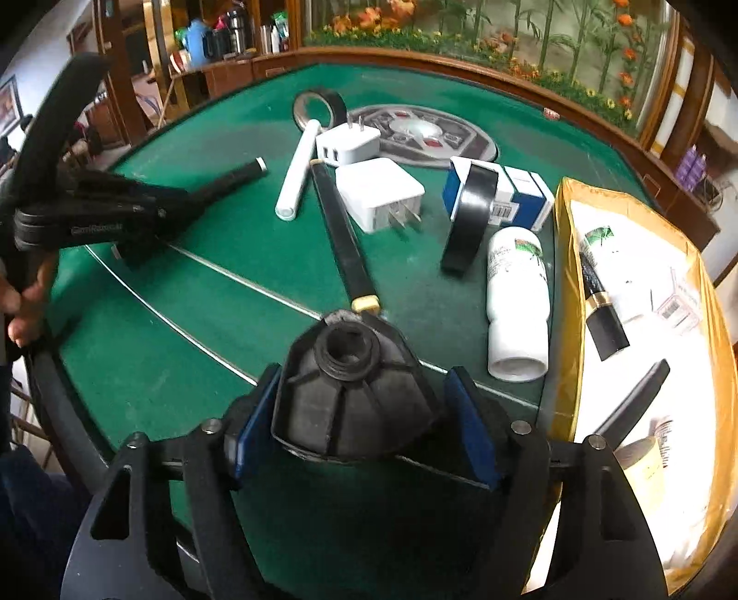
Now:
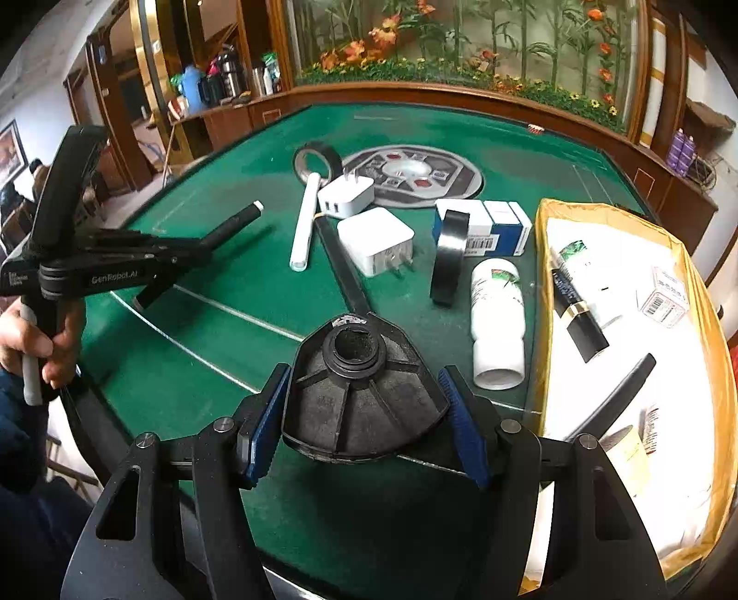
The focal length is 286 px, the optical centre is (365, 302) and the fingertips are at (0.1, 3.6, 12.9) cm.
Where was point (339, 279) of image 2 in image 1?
[332, 233]
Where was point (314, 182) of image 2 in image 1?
[313, 128]
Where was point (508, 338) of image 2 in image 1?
[531, 322]
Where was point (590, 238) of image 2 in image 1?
[612, 227]
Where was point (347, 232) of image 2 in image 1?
[346, 180]
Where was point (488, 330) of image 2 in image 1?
[508, 309]
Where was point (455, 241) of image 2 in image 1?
[480, 201]
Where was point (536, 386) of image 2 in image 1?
[560, 381]
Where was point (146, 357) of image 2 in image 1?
[111, 316]
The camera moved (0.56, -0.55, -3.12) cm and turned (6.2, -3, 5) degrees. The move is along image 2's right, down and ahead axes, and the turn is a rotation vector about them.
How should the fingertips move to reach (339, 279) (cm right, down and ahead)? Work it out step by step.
Match in image 1: (332, 233)
Lens distortion: too large to triangulate
Depth by eye ≈ 20.0 cm
Right of the camera = (x - centre x) · depth / focal length = (339 - 365) · 20.0 / 286 = -1.8 cm
Down from the camera = (y - centre y) · depth / focal length = (279 - 302) · 20.0 / 286 = -1.6 cm
From the fingertips = (right, down, depth) - fingertips = (-1.8, -1.6, 20.0) - (0.1, 3.6, 12.9) = (-1.9, -5.2, 7.1) cm
Between the fingers? no
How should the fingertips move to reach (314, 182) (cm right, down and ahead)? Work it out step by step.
Match in image 1: (313, 128)
Lens distortion: too large to triangulate
Depth by eye ≈ 28.5 cm
Right of the camera ≈ -5.4 cm
Down from the camera ≈ -12.8 cm
From the fingertips = (right, down, depth) - fingertips = (-5.4, -12.8, 28.5) - (0.1, 3.6, 12.9) = (-5.5, -16.4, 15.6) cm
Between the fingers? no
